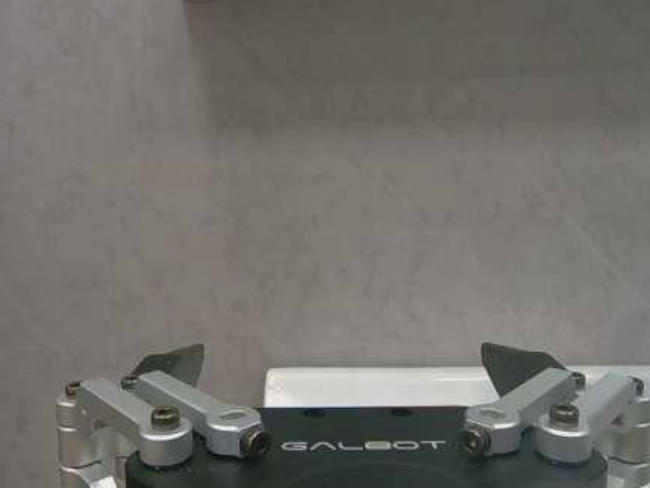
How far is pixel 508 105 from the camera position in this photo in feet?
1.856

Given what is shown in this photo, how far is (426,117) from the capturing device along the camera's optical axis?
22.37 inches

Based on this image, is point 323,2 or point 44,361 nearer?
point 323,2

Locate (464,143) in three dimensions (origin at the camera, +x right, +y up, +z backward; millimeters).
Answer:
(134, 97, -573)

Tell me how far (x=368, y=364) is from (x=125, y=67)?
15.04 inches

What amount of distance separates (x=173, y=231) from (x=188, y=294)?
0.067 metres

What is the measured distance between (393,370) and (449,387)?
57mm

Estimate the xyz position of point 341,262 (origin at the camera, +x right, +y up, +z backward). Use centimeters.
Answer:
(1.6, -1.9, -59.9)

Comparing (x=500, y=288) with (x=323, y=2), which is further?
(x=500, y=288)

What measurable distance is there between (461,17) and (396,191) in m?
0.174

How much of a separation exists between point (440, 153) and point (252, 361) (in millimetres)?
284

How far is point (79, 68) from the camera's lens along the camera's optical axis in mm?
563

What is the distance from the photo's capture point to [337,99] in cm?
56.6

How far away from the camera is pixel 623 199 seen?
0.585 m

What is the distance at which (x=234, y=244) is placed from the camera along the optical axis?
0.597m

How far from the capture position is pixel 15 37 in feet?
1.829

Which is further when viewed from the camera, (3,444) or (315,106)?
(3,444)

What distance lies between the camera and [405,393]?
0.594 meters

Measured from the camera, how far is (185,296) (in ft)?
1.996

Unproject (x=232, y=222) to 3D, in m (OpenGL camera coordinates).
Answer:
(-0.092, 0.022, -0.592)

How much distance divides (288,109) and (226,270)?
0.172m
